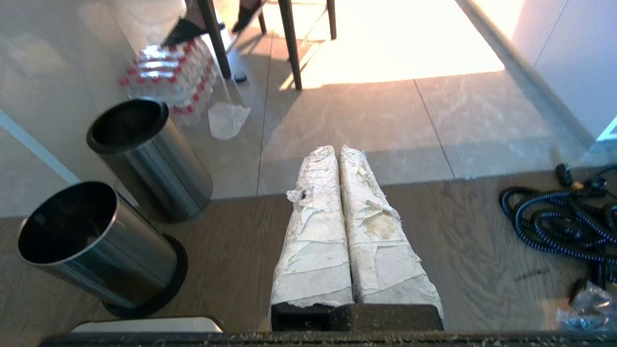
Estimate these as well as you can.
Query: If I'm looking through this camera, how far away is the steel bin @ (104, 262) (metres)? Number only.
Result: 0.603
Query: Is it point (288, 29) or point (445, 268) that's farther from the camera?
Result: point (288, 29)
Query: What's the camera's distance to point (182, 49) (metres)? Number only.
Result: 1.195
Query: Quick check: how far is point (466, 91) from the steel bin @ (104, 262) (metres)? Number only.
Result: 1.262
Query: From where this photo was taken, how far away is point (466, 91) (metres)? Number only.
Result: 1.187
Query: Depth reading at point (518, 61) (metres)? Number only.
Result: 1.272
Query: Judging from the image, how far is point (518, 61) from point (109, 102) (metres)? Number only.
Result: 1.585
